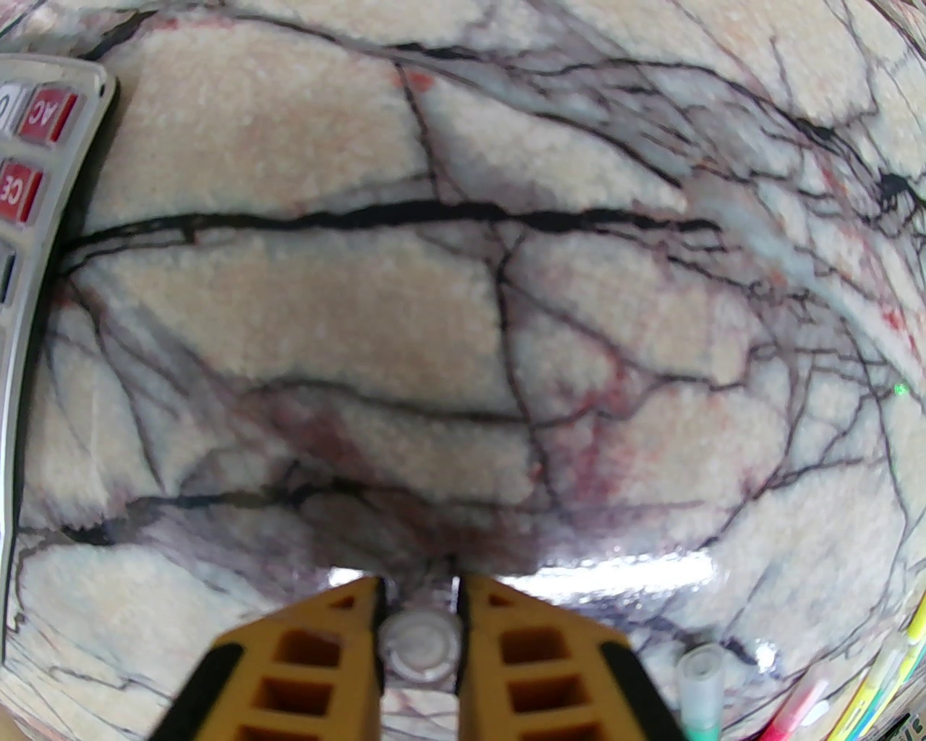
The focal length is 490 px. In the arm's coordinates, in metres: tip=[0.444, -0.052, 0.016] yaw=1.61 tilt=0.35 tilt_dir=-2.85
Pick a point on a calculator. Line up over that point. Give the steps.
Calculator: pixel (56, 101)
Spot straight below the gripper: (398, 560)
Offset right in the picture ≈ -0.078 m
Offset up in the picture ≈ 0.105 m
Picture right, in the arm's axes = (cos(yaw), sin(yaw)) = (cos(1.61), sin(1.61)) = (-0.039, 0.999)
Picture up, in the arm's axes = (-sin(yaw), cos(yaw)) = (-0.999, -0.039)
Move = offset right × picture right + offset up × picture up = -0.078 × (-0.039, 0.999) + 0.105 × (-0.999, -0.039) = (-0.102, -0.082) m
New position = tip + move = (0.444, -0.052) + (-0.102, -0.082) = (0.342, -0.134) m
Distance to move = √((-0.102)² + (-0.082)²) = 0.131 m
Lined up already (within 0.02 m)? 0.131 ≥ 0.02, so no
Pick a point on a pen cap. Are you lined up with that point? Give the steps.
Pen cap: pixel (699, 670)
Spot straight below the gripper: (398, 560)
Offset right in the picture ≈ 0.086 m
Offset up in the picture ≈ -0.046 m
Picture right, in the arm's axes = (cos(yaw), sin(yaw)) = (cos(1.61), sin(1.61)) = (-0.039, 0.999)
Picture up, in the arm's axes = (-sin(yaw), cos(yaw)) = (-0.999, -0.039)
Move = offset right × picture right + offset up × picture up = 0.086 × (-0.039, 0.999) + (-0.046) × (-0.999, -0.039) = (0.043, 0.088) m
New position = tip + move = (0.444, -0.052) + (0.043, 0.088) = (0.487, 0.036) m
Distance to move = √(0.043² + 0.088²) = 0.098 m
Lined up (within 0.02 m)? 0.098 ≥ 0.02, so no
